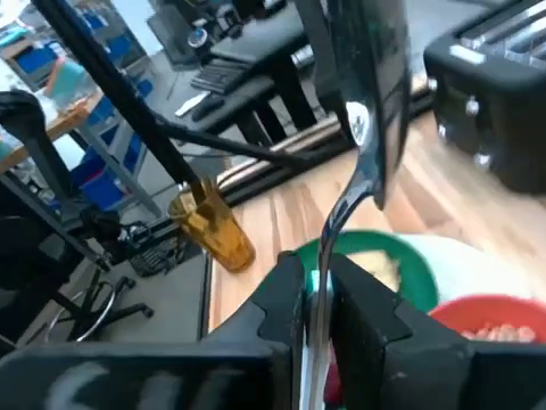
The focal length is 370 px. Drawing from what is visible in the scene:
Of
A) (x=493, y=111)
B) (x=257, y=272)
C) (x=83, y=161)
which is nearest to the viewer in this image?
(x=493, y=111)

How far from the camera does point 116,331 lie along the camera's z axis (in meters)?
2.147

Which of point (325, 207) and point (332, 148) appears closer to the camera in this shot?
point (325, 207)

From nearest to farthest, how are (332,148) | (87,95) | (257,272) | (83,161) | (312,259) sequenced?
1. (312,259)
2. (257,272)
3. (332,148)
4. (87,95)
5. (83,161)

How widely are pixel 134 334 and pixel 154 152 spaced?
65.13 inches

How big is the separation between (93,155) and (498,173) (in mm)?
2945

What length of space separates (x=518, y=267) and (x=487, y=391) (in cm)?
47.9

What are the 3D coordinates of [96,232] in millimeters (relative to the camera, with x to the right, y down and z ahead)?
(-402, 63, 842)

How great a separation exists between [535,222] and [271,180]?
1.631ft

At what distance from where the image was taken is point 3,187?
2.361 metres

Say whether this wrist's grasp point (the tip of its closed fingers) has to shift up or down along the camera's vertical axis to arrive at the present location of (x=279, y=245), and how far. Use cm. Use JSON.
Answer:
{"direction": "down", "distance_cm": 5.4}

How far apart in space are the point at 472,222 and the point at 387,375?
0.515 meters

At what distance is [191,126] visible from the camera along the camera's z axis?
122.0cm

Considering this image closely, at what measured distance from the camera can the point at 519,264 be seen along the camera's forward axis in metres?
0.431

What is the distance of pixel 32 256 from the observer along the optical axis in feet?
5.953

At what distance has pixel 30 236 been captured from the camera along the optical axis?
5.820 ft

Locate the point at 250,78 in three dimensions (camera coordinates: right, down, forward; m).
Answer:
(-0.078, -0.447, 1.305)

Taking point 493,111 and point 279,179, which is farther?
point 279,179

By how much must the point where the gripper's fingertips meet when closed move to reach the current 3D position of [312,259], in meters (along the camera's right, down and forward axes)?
(0.047, 0.061, 0.442)

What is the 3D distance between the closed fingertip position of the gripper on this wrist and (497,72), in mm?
457

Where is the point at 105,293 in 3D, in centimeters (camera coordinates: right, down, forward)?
(-111.9, 58.8, 246.4)

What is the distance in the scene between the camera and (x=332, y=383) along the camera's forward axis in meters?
0.365

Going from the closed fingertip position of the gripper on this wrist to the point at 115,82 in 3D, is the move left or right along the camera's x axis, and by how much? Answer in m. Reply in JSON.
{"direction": "left", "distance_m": 0.292}

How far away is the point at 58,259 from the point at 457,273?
2060mm

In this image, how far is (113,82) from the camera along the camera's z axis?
657 millimetres

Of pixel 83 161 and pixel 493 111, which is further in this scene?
pixel 83 161

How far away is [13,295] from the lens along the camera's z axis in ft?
5.886
